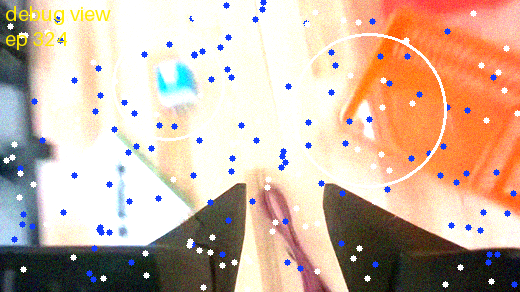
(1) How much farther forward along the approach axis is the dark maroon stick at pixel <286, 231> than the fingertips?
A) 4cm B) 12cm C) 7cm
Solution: B) 12cm
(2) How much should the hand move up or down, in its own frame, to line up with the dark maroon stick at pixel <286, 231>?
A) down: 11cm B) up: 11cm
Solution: A) down: 11cm
